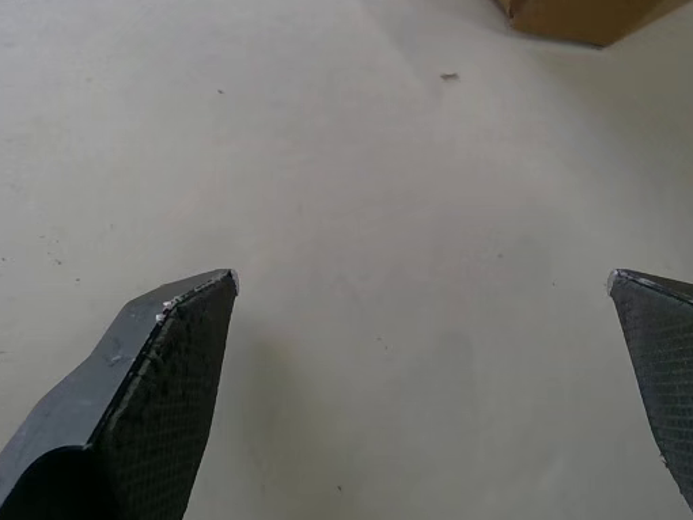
Between the surface at [59, 318] and the surface at [313, 196], which is further from where the shot was taken? -> the surface at [313, 196]
Between the surface at [50, 186] and the surface at [315, 57], which is further from where the shot was taken? -> the surface at [315, 57]
Between the surface at [355, 72] and the surface at [19, 116], which is further from where the shot was taken? -> the surface at [355, 72]
